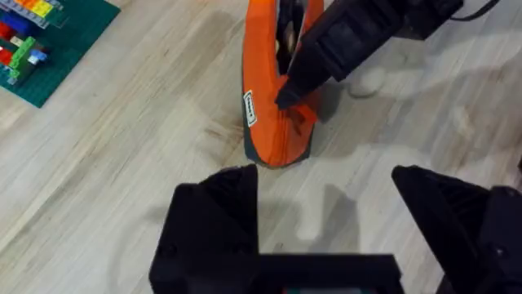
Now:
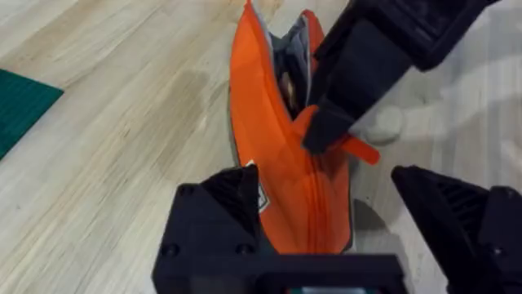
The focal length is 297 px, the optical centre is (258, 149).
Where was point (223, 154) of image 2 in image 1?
[233, 80]
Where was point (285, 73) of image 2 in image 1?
[290, 22]
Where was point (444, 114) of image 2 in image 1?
[417, 76]
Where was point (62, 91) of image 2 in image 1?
[119, 10]
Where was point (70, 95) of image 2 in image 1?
[126, 15]
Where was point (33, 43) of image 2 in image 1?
out of view
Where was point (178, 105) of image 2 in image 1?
[206, 35]
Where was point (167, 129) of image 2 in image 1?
[196, 53]
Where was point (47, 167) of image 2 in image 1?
[111, 69]
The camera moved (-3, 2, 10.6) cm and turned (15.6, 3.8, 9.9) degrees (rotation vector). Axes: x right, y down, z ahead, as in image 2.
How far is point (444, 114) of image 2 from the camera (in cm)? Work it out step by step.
Same point in image 1: (417, 76)
Lens distortion: small
Without the rotation = (417, 76) rotated by (-15.6, -3.8, -9.9) degrees = (380, 136)
Disparity in x = 380 - 444 = -64 px
Pixels from centre = 380 - 258 = 122 px
Depth = (focal length · move right - pixels from centre · move ahead) / disparity = (297 · (-3) - 122 · 10.6) / (-64) = (-891 - 1293.2) / (-64) = -2184.2 / (-64) = 34.1 cm
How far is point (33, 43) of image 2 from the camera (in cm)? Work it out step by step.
Same point in image 1: out of view, so can't triangulate
Depth by eye ≈ 33.3 cm
